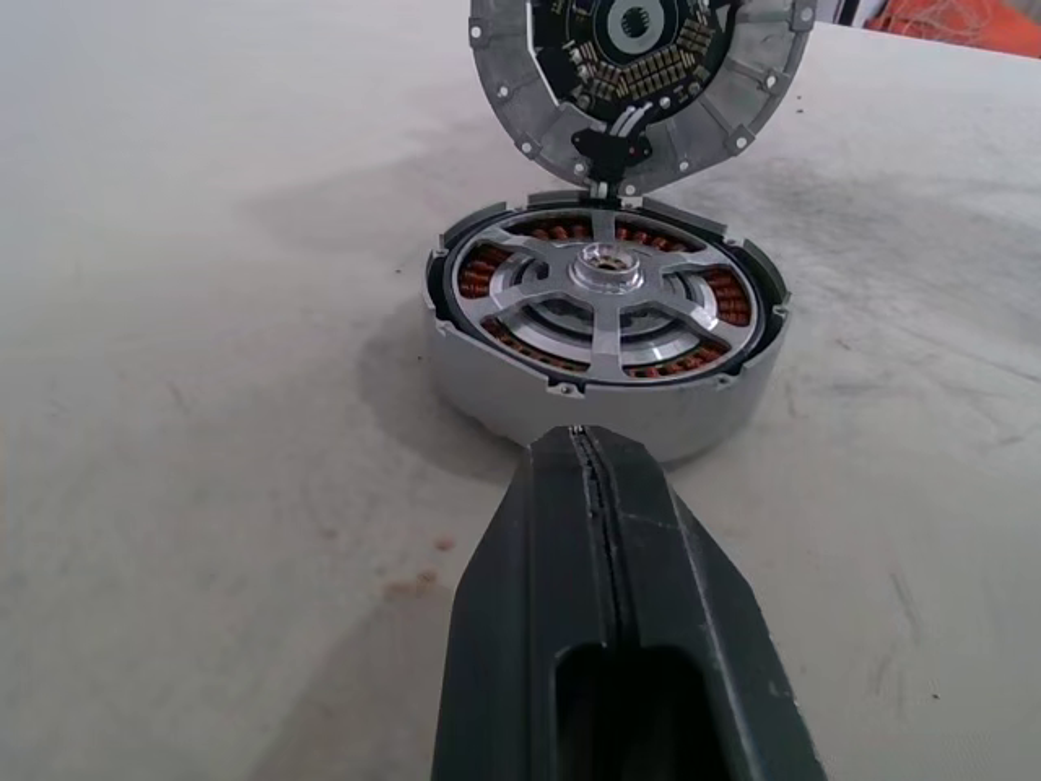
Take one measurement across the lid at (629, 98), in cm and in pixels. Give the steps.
Physical span ≈ 7.6 cm
Edge pixels: (488, 98), (781, 98)
Span in pixels = 781 - 488 = 293 px
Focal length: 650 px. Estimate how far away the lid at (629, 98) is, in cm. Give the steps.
Distance = focal length * physical span / span in pixels = 650 * 7.6 / 293 = 16.9 cm
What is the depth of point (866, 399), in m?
0.17
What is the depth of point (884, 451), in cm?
15.7
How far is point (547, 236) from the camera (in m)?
0.18
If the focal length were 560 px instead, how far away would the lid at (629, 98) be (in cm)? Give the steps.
Distance = focal length * physical span / span in pixels = 560 * 7.6 / 293 = 14.5 cm
